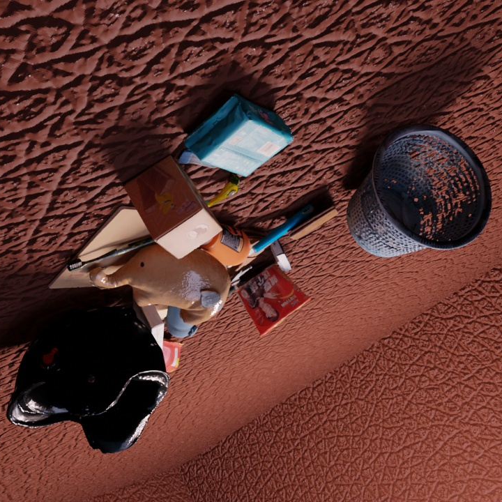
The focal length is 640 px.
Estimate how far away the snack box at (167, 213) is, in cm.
86.3
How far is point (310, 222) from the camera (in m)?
1.21
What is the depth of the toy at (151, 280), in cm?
103.5
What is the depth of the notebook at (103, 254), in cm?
99.8
